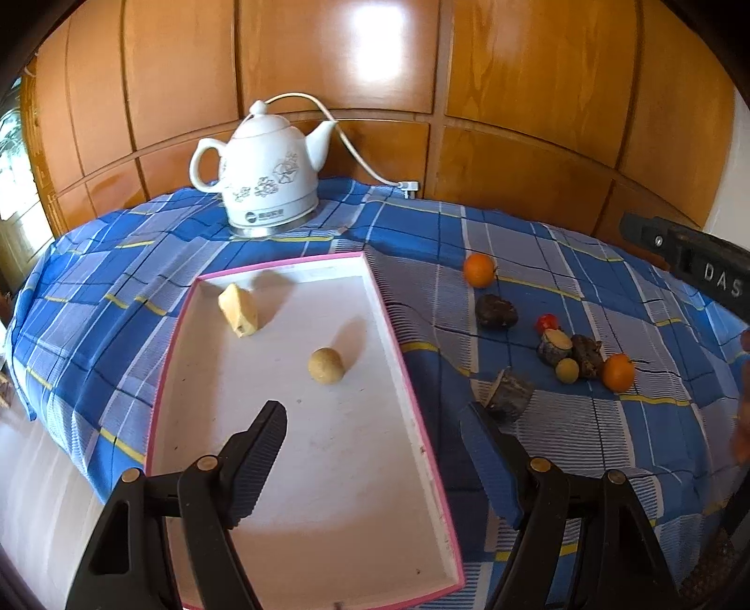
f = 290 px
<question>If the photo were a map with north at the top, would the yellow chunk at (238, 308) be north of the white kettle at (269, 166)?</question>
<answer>No</answer>
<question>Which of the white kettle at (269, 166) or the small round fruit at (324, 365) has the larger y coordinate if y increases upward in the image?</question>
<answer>The white kettle</answer>
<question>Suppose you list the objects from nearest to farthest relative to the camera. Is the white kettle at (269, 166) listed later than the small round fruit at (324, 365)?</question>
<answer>Yes</answer>
